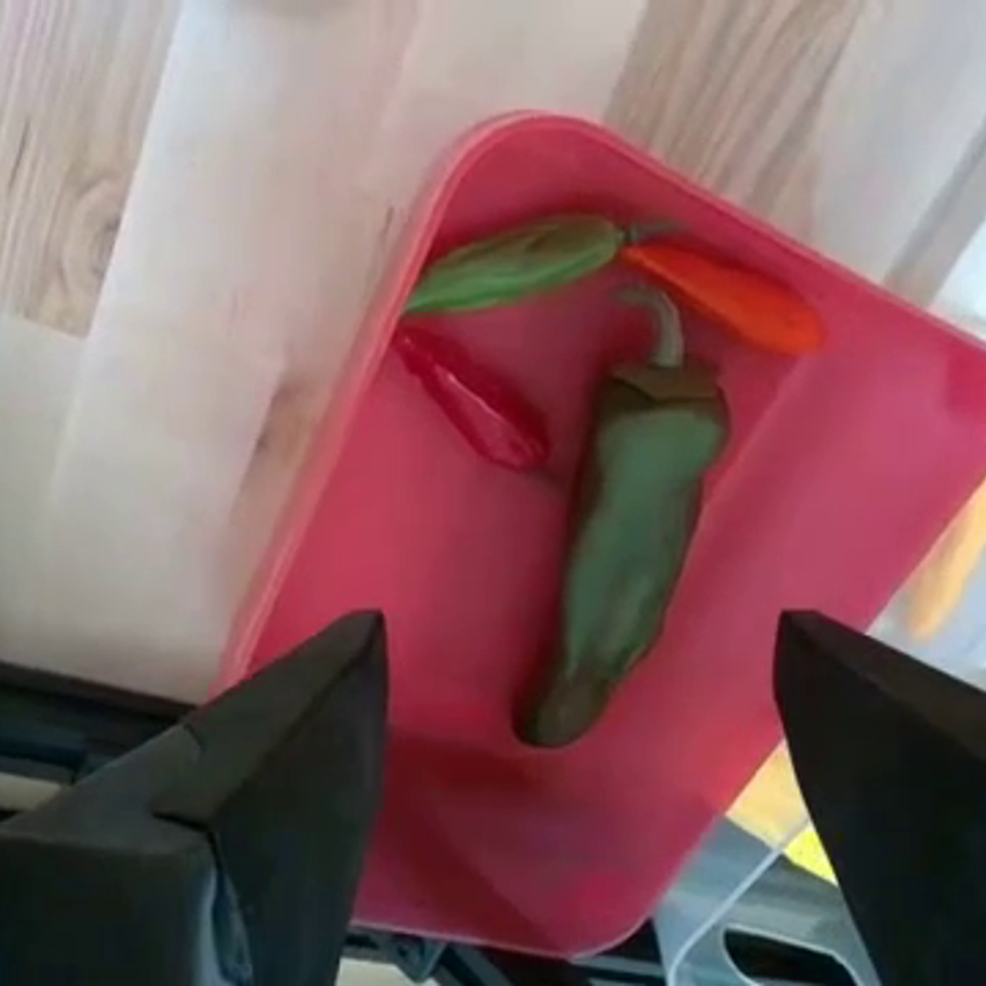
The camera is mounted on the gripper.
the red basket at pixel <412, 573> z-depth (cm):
24.8
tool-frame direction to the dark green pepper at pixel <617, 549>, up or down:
down
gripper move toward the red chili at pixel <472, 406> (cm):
1.8 left, 0.3 up, 11.6 forward
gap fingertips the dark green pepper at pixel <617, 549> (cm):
10.8
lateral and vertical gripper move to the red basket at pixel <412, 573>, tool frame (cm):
3.6 left, 4.8 down
